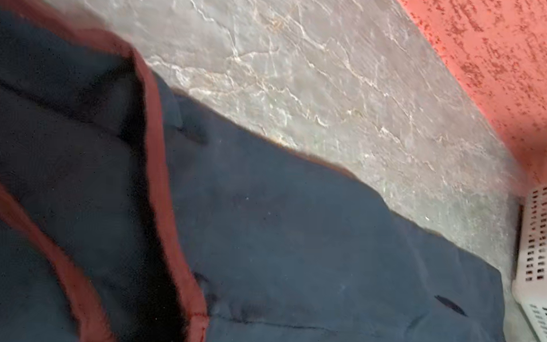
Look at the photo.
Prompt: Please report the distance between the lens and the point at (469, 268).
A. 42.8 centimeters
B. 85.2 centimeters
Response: A

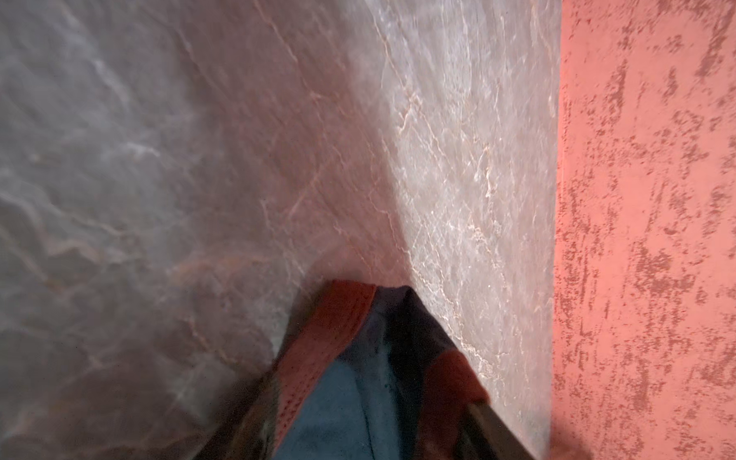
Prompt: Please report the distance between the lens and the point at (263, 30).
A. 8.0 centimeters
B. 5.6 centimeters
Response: A

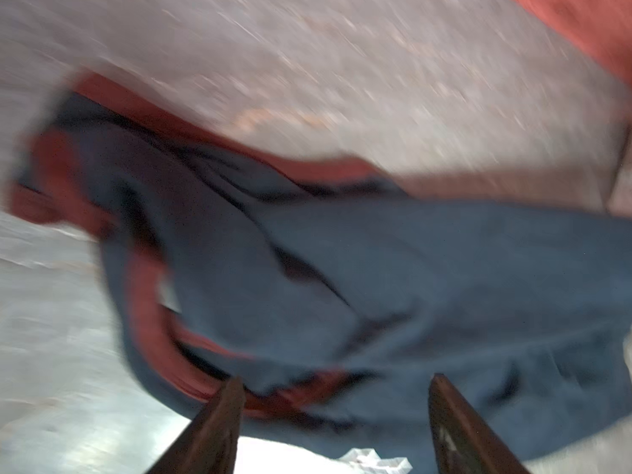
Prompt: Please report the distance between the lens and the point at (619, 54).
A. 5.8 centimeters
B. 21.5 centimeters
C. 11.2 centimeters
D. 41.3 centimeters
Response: D

